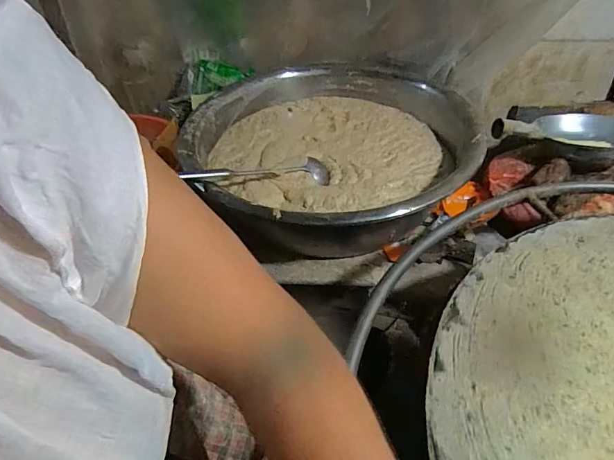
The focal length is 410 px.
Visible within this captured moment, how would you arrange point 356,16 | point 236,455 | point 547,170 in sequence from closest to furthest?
1. point 236,455
2. point 547,170
3. point 356,16

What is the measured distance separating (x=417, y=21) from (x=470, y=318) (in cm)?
90.4

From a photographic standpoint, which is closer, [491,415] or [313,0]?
[491,415]

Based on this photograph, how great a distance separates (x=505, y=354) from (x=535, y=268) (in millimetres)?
137

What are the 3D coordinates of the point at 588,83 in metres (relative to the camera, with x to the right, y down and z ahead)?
(0.713, -0.372, 0.985)

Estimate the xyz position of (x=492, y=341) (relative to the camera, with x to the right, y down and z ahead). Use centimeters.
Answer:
(19.6, 11.8, 41.7)

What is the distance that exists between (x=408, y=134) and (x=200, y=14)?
2.028 ft

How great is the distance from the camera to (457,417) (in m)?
0.364

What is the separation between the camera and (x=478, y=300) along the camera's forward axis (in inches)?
17.95

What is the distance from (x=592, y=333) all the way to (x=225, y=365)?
0.388 m

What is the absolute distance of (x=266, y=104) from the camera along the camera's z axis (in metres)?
1.030

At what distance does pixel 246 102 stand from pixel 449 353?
80.4 centimetres

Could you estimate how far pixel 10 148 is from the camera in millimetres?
152

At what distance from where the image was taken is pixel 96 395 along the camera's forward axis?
0.206 meters

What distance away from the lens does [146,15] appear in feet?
3.508

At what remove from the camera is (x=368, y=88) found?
3.443 ft

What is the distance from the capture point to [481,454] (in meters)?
0.340

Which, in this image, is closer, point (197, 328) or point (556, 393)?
point (197, 328)

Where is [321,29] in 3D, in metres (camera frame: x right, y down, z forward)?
(0.040, -0.516, 1.049)

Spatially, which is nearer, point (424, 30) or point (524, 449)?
point (524, 449)

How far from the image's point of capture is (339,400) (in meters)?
0.263

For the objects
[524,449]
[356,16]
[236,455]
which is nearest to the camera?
[524,449]

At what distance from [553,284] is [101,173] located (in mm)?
480
